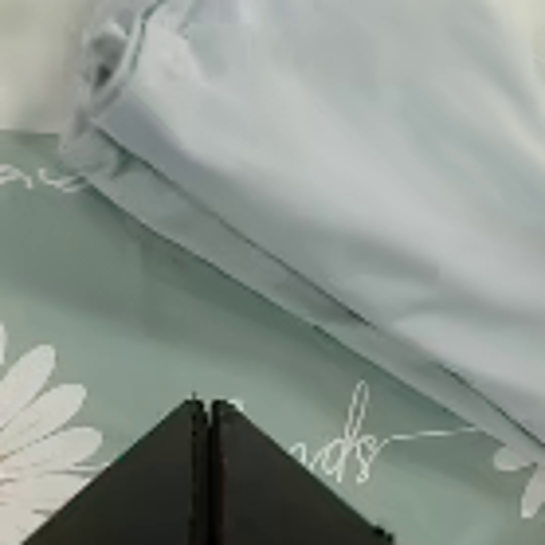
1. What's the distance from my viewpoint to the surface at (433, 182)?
17.3 inches
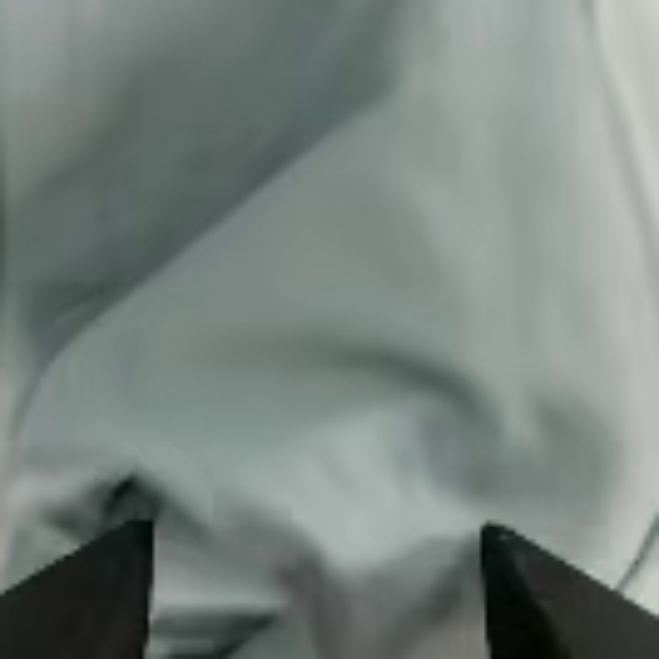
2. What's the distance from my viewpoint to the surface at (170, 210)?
9.6 inches
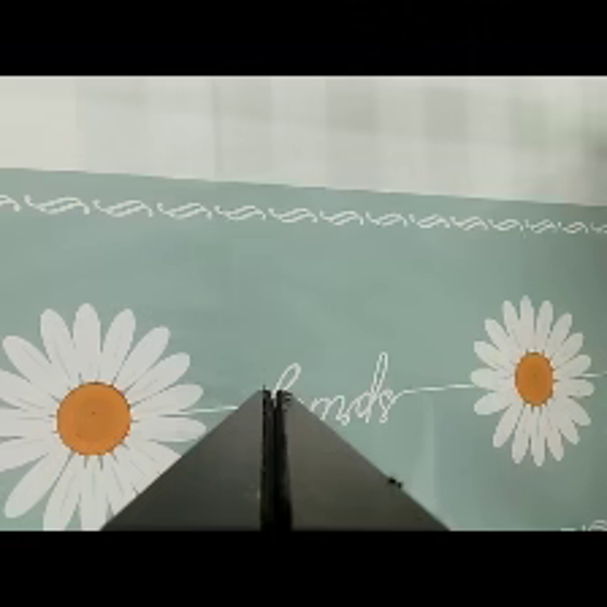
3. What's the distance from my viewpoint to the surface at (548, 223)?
19.7 inches
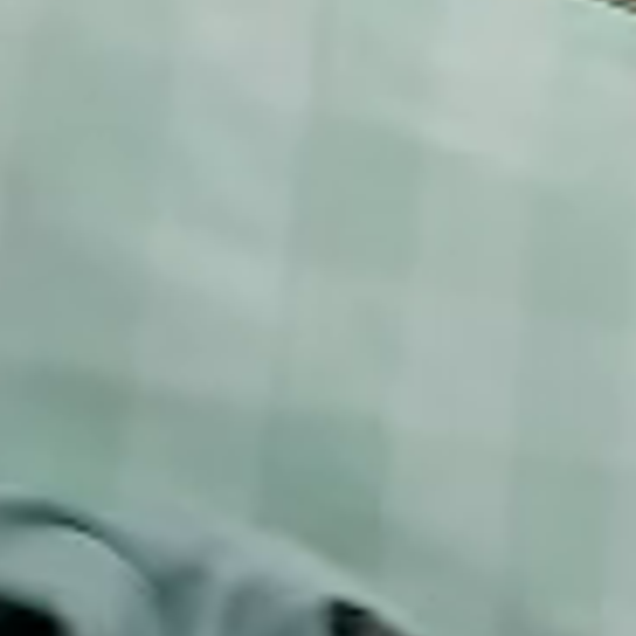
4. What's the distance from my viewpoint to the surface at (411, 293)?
17.4 inches
